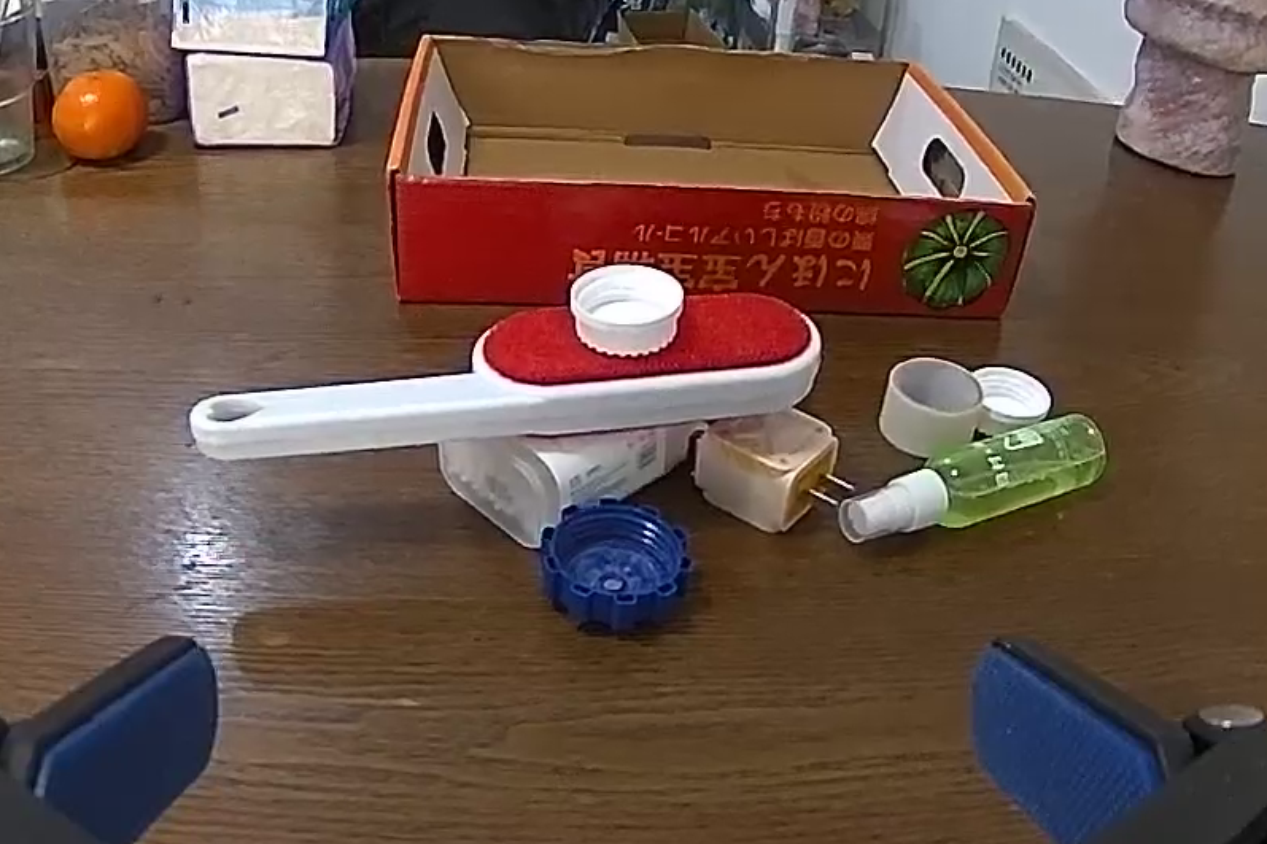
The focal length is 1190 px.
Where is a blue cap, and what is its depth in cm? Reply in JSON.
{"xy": [617, 568], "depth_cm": 42.8}
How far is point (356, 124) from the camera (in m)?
0.793
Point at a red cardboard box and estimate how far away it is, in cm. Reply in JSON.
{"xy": [724, 209], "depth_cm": 57.5}
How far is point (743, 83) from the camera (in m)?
0.778
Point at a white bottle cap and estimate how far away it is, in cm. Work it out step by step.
Pixel: (625, 309)
Edge pixels: (571, 310), (681, 310)
Apparent size = 681 − 571 = 110 px
Real size ≈ 4.0 cm
Distance = focal length × real size / apparent size = 1190 × 4.0 / 110 = 43.3 cm
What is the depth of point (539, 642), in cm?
41.0
